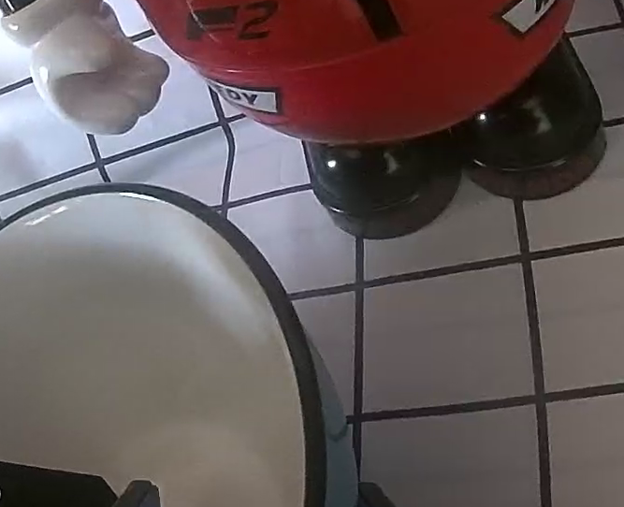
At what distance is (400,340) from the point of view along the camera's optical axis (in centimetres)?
18.4

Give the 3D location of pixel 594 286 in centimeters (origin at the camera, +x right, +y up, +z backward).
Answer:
(7.2, -0.7, -16.9)

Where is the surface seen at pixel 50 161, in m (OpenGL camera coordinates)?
(-0.096, 0.036, -0.246)

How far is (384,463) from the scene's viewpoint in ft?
0.554

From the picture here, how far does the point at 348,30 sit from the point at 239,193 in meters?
0.122

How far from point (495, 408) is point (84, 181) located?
6.59 inches

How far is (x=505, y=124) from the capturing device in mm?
176

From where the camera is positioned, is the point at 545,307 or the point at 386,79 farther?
the point at 545,307

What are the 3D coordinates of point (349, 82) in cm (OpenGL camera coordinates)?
(0.7, 3.2, -13.0)

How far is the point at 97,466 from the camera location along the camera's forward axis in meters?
0.149

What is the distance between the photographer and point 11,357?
0.147m

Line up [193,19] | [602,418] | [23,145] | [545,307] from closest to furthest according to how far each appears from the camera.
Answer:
1. [193,19]
2. [602,418]
3. [545,307]
4. [23,145]

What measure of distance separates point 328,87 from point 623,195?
0.094 meters

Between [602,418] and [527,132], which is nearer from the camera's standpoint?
[602,418]

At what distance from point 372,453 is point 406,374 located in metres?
0.022

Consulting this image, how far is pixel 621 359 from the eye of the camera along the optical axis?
15.7 centimetres

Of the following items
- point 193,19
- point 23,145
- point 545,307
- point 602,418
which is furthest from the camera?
point 23,145

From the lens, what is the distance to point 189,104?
239mm

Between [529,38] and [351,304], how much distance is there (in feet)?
0.303

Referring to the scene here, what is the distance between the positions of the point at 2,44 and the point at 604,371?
227 mm

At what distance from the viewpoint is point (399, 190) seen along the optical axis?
0.192 metres

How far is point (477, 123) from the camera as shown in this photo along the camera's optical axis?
18.0 cm

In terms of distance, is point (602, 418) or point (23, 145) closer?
point (602, 418)
